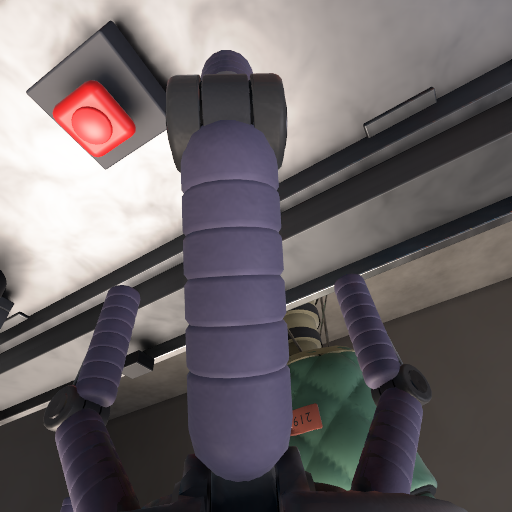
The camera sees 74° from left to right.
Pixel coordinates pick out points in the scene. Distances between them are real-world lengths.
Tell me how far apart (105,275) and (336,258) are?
0.310 m

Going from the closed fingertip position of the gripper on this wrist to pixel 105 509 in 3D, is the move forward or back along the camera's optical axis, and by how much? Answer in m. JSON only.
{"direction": "back", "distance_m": 0.052}

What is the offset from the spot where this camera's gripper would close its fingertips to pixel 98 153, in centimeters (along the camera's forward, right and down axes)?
(13.5, -11.7, -7.4)

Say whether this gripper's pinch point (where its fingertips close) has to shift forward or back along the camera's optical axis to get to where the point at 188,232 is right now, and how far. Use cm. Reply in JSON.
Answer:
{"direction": "back", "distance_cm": 8.8}

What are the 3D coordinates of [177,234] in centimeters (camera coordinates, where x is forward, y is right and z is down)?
(42.3, -9.8, -2.7)

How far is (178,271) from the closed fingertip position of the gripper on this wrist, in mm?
287

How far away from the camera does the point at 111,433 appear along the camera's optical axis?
8.183 feet

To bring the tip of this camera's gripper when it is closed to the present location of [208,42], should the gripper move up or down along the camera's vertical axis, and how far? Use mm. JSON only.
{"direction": "up", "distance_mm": 171}

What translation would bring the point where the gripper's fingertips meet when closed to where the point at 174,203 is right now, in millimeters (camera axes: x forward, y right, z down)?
(259, -86, -54)

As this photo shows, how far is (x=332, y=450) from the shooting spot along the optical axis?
55.0cm

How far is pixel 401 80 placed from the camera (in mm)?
316

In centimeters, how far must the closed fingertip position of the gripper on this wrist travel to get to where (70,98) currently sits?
19.4

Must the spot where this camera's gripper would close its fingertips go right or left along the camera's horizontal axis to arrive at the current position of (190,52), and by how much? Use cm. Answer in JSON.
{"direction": "left", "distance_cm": 4.8}

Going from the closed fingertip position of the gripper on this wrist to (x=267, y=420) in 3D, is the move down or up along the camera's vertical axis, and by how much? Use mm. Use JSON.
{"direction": "down", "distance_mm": 26}

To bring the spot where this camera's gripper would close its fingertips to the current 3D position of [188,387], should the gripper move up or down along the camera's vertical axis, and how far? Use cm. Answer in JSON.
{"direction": "down", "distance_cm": 2.4}

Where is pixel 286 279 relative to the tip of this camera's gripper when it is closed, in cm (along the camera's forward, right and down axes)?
(25.3, 4.3, 3.4)

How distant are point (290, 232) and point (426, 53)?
0.656 feet

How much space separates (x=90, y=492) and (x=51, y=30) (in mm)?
325

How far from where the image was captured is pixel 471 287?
1.777 m

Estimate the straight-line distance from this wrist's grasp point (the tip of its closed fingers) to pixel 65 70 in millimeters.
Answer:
221
